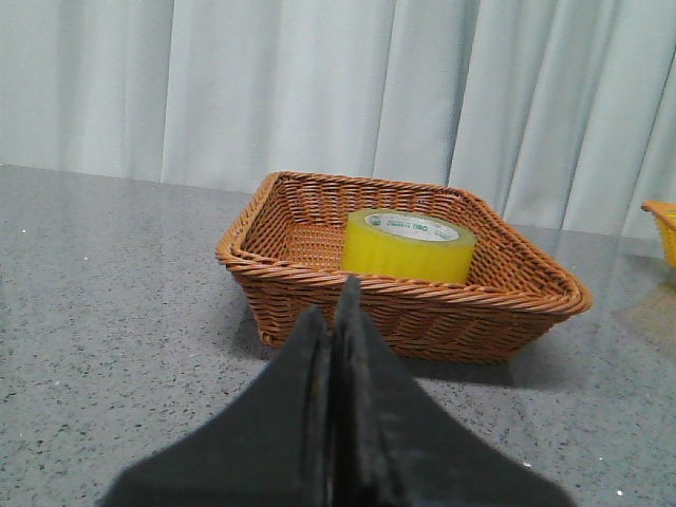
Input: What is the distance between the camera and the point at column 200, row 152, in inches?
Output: 30.6
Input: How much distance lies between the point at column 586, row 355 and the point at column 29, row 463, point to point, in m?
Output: 0.366
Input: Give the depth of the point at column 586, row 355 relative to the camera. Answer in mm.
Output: 397
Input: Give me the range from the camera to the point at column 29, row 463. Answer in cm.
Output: 22.8
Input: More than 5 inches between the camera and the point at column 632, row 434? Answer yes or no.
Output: yes
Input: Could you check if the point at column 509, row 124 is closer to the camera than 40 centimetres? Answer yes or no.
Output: no
